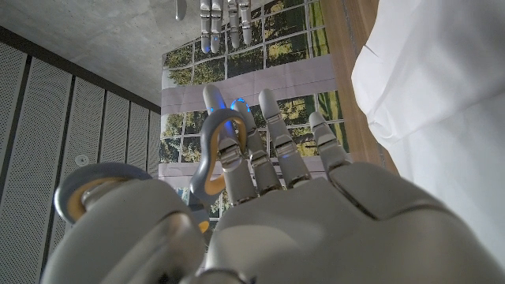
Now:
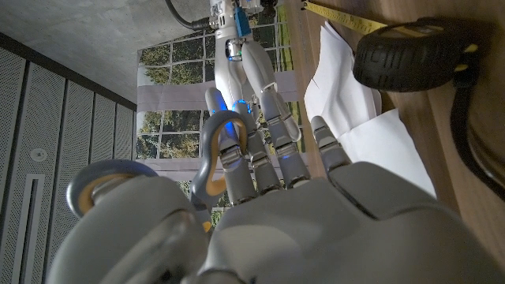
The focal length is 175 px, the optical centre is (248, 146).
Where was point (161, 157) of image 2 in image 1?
[183, 161]
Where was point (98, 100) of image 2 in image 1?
[133, 108]
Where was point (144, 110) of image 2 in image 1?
[167, 112]
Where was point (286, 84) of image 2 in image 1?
[321, 71]
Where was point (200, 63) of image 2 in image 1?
[222, 59]
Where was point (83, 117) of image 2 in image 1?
[120, 124]
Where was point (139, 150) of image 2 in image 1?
[162, 154]
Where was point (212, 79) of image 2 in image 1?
[234, 75]
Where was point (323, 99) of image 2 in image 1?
[386, 69]
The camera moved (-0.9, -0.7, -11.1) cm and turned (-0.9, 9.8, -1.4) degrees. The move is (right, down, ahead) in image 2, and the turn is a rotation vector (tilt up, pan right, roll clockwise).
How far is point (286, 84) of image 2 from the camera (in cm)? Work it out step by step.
Match in image 1: (321, 71)
Lens distortion: small, but non-square pixels can throw off triangulation
Depth ≈ 86.8 cm
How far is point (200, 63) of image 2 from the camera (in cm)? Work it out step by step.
Match in image 1: (222, 59)
Lens distortion: small, but non-square pixels can throw off triangulation
Depth ≈ 97.1 cm
